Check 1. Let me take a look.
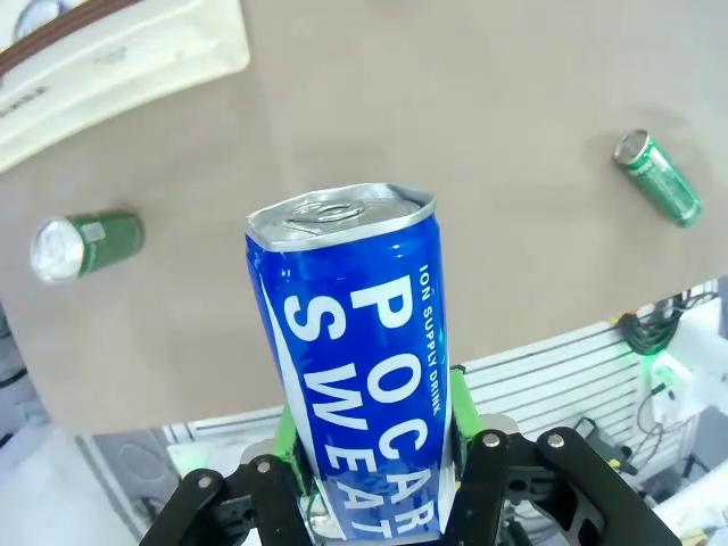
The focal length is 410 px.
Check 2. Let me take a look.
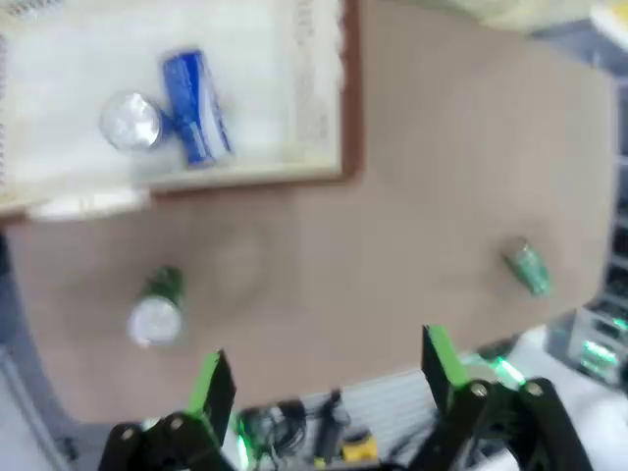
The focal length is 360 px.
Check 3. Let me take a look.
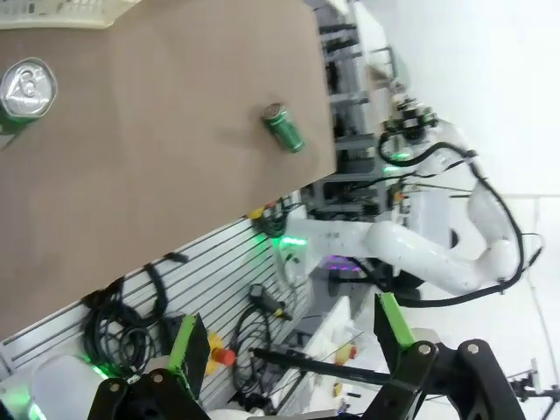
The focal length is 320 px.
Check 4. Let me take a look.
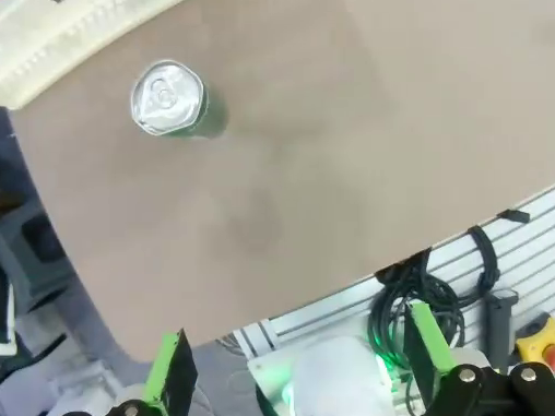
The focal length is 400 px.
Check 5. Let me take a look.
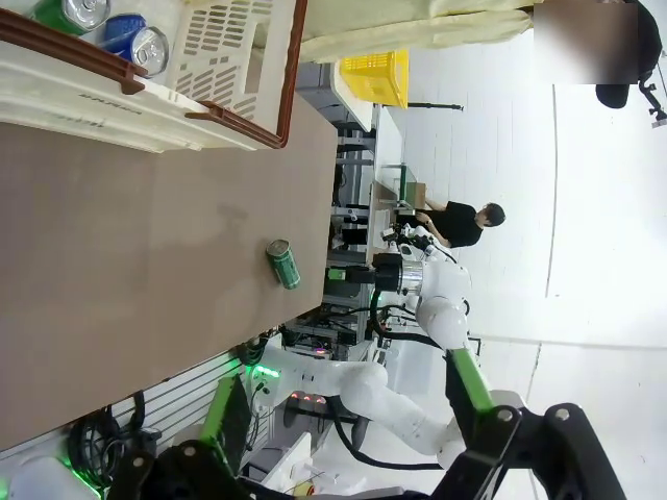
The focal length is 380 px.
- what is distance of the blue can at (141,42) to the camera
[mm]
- 267mm.
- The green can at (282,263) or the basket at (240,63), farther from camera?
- The green can.
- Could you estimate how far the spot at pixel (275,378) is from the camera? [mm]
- 1090mm.
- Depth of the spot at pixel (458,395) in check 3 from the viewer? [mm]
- 87mm.
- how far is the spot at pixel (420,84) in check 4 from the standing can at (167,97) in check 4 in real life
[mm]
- 257mm.
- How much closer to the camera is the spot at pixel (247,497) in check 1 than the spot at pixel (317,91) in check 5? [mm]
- 1165mm.
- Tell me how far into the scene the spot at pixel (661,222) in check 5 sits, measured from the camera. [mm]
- 3651mm.
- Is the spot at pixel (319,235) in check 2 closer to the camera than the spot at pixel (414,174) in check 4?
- No.
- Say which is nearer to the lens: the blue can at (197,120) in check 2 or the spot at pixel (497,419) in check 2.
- The spot at pixel (497,419) in check 2.
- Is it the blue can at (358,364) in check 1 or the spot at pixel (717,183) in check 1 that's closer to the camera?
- The blue can at (358,364) in check 1.
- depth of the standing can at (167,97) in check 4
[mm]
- 258mm.
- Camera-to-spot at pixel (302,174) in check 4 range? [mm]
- 400mm.
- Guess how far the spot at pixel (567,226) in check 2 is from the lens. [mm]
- 623mm.
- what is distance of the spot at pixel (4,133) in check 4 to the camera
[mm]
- 1329mm.
